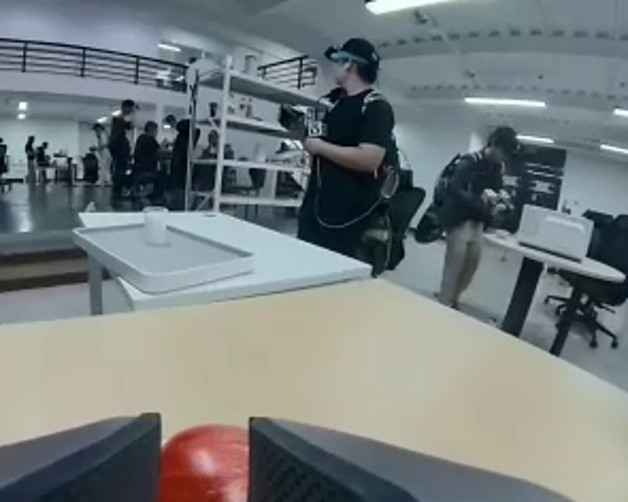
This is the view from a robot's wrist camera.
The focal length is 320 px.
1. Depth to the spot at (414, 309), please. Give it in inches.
23.9in or so.
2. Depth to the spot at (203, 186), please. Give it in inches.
131.0in or so.
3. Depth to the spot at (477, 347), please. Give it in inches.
19.4in or so.
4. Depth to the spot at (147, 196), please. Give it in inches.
155.6in or so.
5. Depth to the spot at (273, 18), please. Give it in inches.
135.4in or so.
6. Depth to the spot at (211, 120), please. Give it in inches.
114.1in or so.
